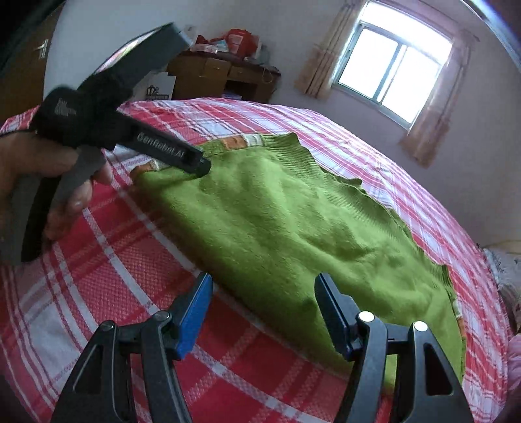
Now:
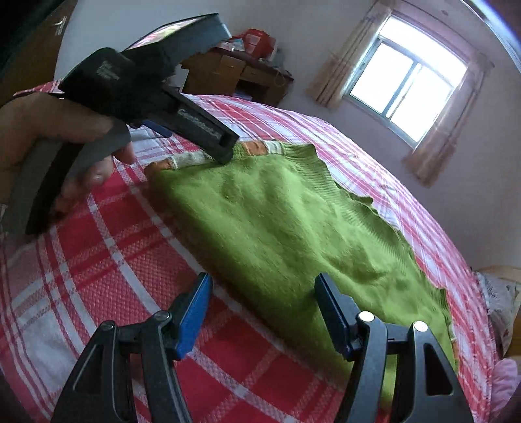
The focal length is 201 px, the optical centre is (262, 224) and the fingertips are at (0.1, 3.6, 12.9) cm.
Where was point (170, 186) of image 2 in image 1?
[151, 185]
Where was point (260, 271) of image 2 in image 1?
[230, 252]
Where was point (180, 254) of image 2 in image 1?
[162, 244]
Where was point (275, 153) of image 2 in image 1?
[255, 145]
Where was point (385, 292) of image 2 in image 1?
[373, 269]
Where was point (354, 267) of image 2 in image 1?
[336, 245]
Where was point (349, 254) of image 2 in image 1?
[330, 232]
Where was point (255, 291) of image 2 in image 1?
[232, 273]
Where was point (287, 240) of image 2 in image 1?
[260, 222]
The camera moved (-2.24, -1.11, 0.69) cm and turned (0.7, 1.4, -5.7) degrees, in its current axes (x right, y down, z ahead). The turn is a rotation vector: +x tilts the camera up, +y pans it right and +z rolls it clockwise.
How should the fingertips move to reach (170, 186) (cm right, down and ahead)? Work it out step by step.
Match in image 1: (151, 185)
Lens distortion: too large to triangulate
Depth ≈ 13.9 cm
Right of the camera ≈ -7.0 cm
Down from the camera ≈ -2.9 cm
From the fingertips = (right, down, depth) - fingertips = (-7.0, -2.9, 13.9) - (0.1, 3.6, 12.9) = (-7.1, -6.5, 1.0) cm
Between the fingers? no
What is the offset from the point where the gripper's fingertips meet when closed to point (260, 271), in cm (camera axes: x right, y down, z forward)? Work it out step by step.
Match in image 1: (230, 252)
Lens distortion: small
Corrected for the turn = (230, 252) rotated by (-0.7, -1.4, 5.7) degrees = (222, 251)
Shift in x = 222 - 260 = -38 px
Pixels from centre = 222 - 262 = -40 px
Depth = (focal length · move right - pixels from centre · move ahead) / shift = (201 · (-2.24) - (-40) · 0.69) / (-38) = (-450.24 - (-27.6)) / (-38) = -422.64 / (-38) = 11.1 cm
Right of the camera = (x - centre x) · depth / focal length = (260 - 262) · 11.1 / 201 = -0.1 cm
Down from the camera = (y - centre y) · depth / focal length = (271 - 224) · 11.1 / 201 = 2.6 cm
From the fingertips = (right, down, depth) - fingertips = (-0.1, 2.6, 11.1) - (0.1, 3.6, 12.9) = (-0.2, -1.0, -1.8) cm
Between the fingers? maybe
